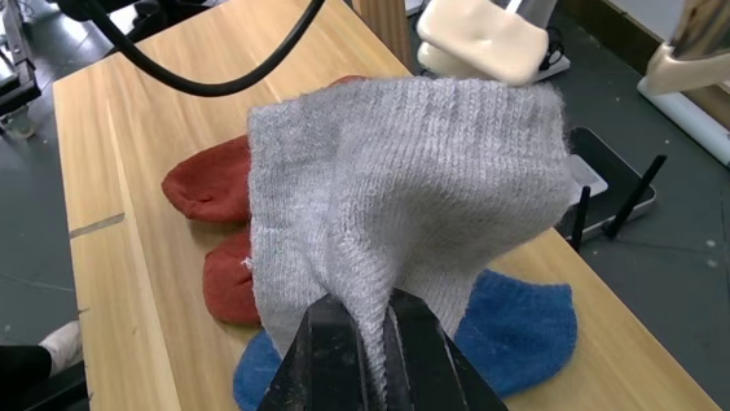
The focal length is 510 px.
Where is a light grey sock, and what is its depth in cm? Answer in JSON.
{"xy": [407, 188], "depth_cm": 8.3}
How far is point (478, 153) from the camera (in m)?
0.082
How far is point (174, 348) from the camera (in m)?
0.294
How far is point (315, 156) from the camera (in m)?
0.103
